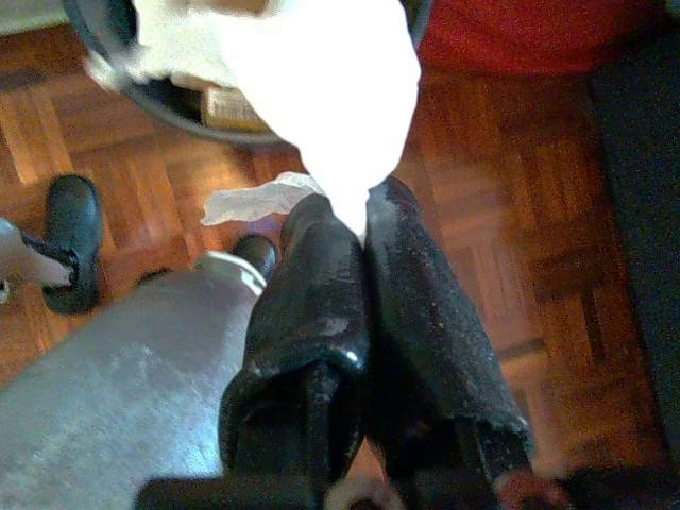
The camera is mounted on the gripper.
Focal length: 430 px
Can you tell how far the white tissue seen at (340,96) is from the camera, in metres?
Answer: 0.079 m
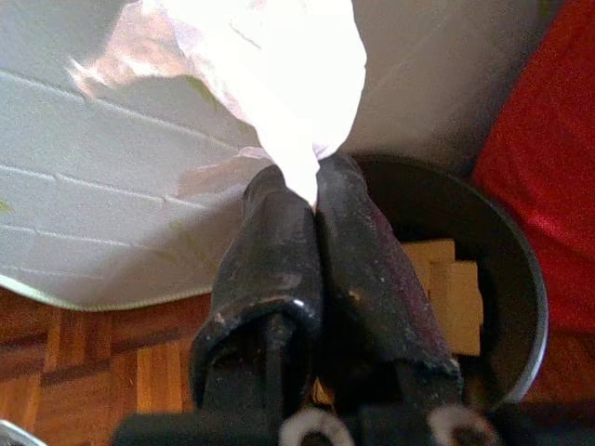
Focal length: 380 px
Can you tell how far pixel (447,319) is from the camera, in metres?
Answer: 0.417 m
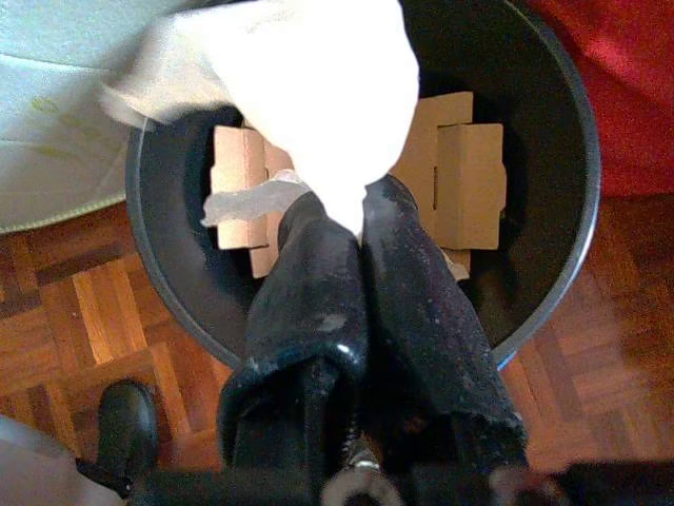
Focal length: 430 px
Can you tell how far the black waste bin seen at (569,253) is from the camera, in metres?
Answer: 0.259 m
